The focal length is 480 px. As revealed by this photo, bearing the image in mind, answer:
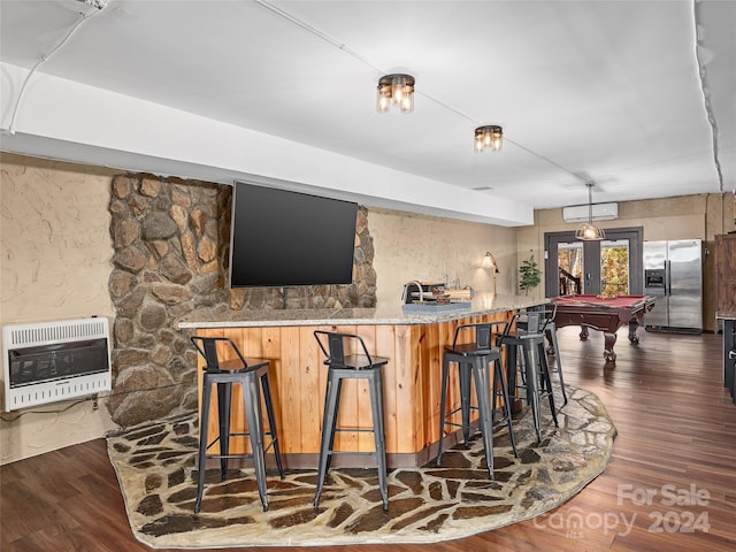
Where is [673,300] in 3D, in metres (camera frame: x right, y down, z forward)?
(5.32, 0.43, 8.41)

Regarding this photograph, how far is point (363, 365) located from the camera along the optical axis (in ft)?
9.09

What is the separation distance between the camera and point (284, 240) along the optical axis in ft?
15.3

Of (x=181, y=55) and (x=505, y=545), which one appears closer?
(x=505, y=545)

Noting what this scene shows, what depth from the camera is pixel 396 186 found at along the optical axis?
577 cm

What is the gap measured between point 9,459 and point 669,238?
32.1ft

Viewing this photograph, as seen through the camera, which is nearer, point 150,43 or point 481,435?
point 150,43

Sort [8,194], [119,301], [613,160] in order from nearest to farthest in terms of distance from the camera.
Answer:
1. [8,194]
2. [119,301]
3. [613,160]

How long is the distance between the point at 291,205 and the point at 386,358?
2202 mm

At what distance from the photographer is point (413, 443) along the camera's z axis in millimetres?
3084

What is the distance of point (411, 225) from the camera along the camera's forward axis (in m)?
7.21

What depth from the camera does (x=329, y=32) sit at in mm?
2475

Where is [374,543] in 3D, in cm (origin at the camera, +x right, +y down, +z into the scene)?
(3, 126, 227)

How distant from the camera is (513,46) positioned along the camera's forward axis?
265 centimetres

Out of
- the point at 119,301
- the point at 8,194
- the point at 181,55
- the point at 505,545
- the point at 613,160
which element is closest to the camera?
the point at 505,545

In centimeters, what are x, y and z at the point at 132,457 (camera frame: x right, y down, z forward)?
(-163, 126, 335)

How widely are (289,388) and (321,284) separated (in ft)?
7.06

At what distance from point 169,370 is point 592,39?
13.1 feet

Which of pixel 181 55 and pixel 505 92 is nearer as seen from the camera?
pixel 181 55

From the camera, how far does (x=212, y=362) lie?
2.78m

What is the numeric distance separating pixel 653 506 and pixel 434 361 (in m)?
1.45

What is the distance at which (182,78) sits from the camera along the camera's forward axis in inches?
119

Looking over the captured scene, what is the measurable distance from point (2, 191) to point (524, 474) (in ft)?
12.8
